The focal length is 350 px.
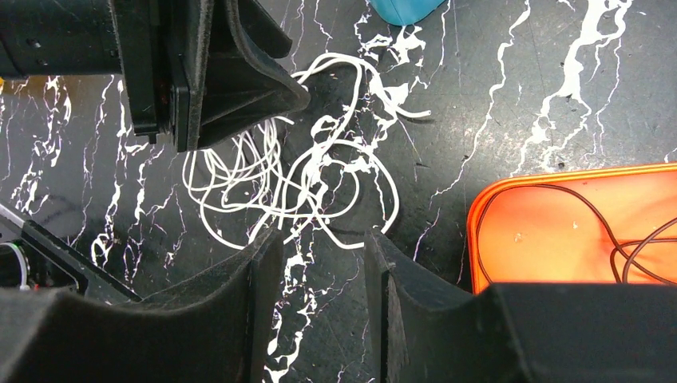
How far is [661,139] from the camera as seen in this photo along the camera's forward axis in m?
0.174

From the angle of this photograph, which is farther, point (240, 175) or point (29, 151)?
point (29, 151)

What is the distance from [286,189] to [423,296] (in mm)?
197

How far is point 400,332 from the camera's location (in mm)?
64

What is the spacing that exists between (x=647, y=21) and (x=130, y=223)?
0.403 meters

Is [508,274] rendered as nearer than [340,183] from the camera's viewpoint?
Yes

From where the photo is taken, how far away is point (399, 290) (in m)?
0.077

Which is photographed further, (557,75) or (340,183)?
(340,183)

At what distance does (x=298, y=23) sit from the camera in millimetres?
252

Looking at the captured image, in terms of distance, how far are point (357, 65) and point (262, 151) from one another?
96 mm

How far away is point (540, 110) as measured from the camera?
0.195 metres

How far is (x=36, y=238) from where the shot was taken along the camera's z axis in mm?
383

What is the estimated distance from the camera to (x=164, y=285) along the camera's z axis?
1.022 feet

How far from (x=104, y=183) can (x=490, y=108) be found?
352mm

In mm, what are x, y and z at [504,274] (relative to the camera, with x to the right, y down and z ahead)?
(96, 47, 201)

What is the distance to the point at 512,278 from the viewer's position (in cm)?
19.9

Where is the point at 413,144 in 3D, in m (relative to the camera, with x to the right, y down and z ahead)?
(0.048, -0.032, 0.223)
